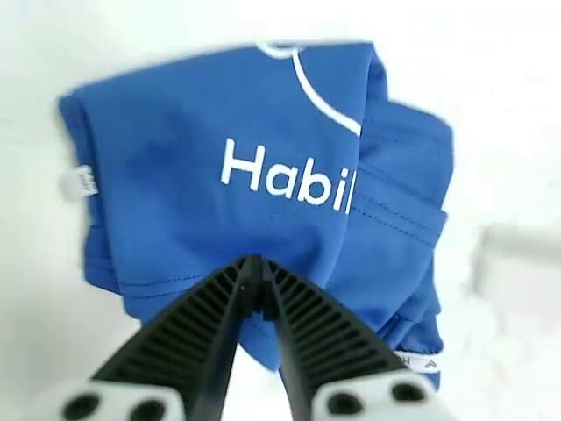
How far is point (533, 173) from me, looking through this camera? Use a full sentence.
Relative to the camera, point (533, 173) sits at a depth of 20.3 cm.
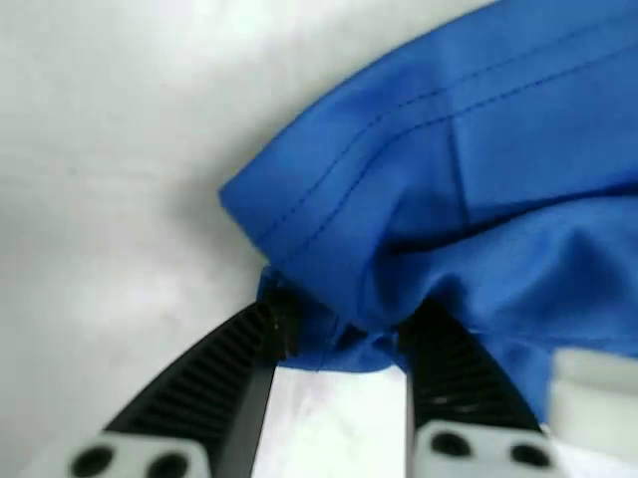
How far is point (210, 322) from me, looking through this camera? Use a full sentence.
Relative to the camera, point (210, 322) sits at a depth of 14.8 cm.
